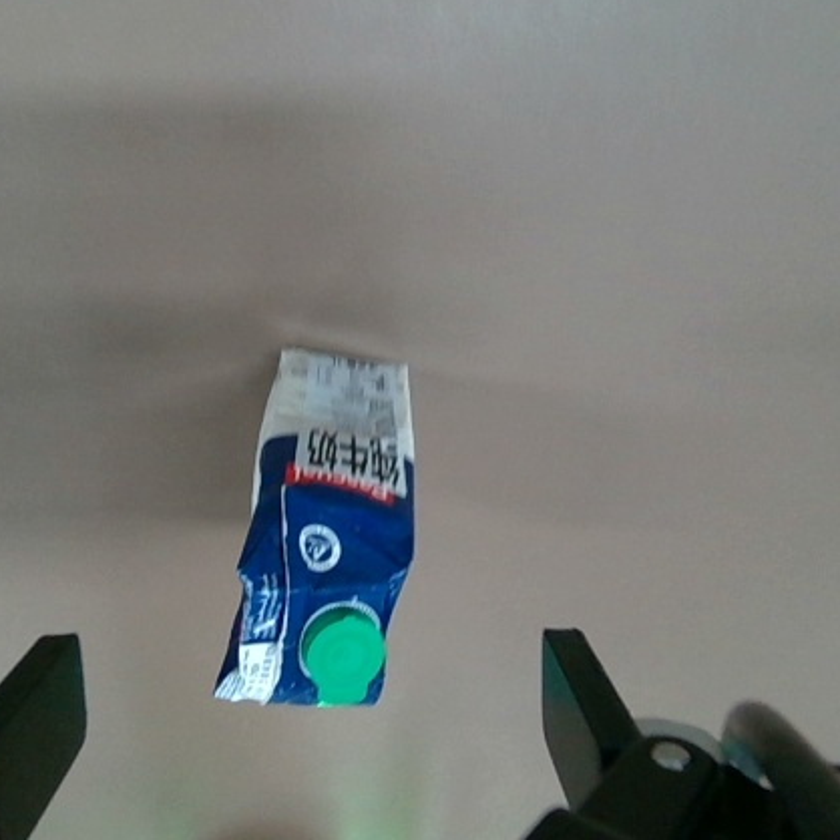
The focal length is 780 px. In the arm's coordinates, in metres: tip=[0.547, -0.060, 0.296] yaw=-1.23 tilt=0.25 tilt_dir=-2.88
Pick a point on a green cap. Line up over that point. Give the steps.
Green cap: pixel (344, 650)
Where the gripper would land: (349, 275)
Offset right in the picture ≈ 0.001 m
Offset up in the picture ≈ -0.093 m
Picture right, in the arm's axes = (cos(yaw), sin(yaw)) = (cos(-1.23), sin(-1.23)) = (0.334, -0.942)
Picture up, in the arm's axes = (-sin(yaw), cos(yaw)) = (0.942, 0.334)
Move = offset right × picture right + offset up × picture up = 0.001 × (0.334, -0.942) + (-0.093) × (0.942, 0.334) = (-0.087, -0.032) m
Target = tip + move = (0.547, -0.060) + (-0.087, -0.032) = (0.460, -0.092) m
Distance to move = √((-0.087)² + (-0.032)²) = 0.093 m
Lined up already (within 0.02 m)? 0.093 ≥ 0.02, so no
